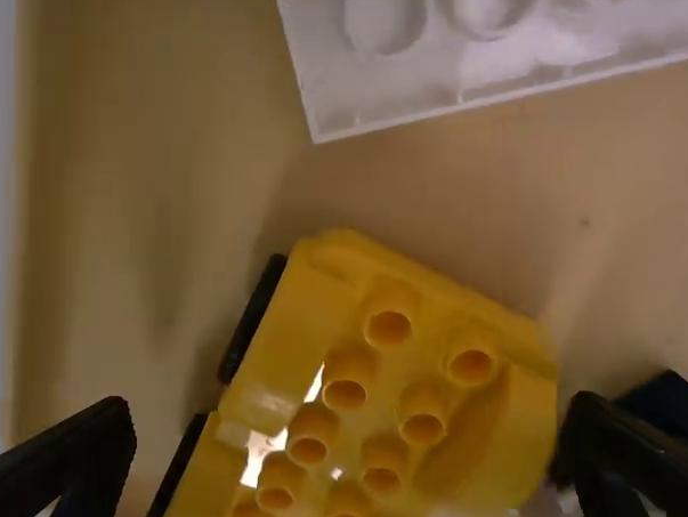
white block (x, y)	(498, 38)
